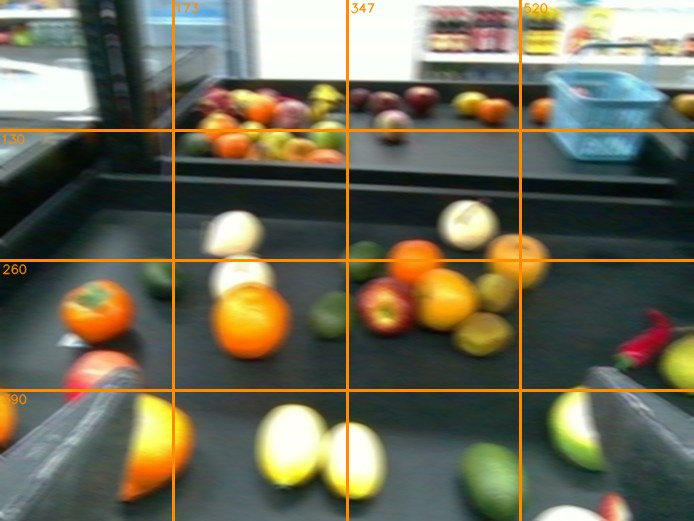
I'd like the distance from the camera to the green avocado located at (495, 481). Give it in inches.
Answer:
~20.6 inches
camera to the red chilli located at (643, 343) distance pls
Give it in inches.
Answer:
~28.4 inches
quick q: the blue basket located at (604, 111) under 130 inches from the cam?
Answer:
yes
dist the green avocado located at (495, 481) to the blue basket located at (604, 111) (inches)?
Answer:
~42.5 inches
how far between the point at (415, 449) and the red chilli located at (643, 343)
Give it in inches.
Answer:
~13.5 inches
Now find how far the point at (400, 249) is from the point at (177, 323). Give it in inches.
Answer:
~13.7 inches
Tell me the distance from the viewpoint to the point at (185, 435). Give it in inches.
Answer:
~21.5 inches
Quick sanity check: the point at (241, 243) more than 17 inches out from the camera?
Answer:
yes
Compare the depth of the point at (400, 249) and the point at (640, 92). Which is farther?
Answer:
the point at (640, 92)
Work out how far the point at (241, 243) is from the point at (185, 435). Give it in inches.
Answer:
~16.8 inches
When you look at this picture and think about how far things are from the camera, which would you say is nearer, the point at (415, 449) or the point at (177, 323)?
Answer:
the point at (415, 449)
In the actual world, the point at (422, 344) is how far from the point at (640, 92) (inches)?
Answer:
~41.9 inches
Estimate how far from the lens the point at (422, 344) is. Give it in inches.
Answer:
~29.6 inches
